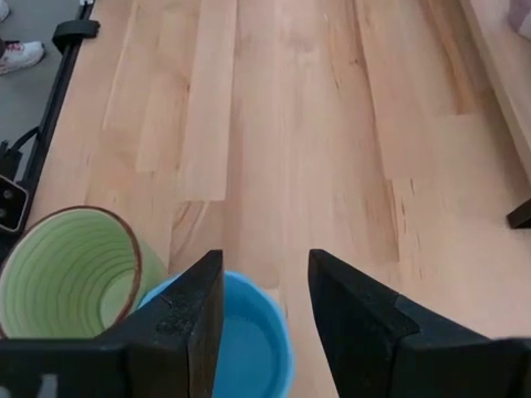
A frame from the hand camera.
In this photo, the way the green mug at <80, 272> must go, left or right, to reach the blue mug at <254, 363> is right.
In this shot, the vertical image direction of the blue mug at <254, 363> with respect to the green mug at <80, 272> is down.
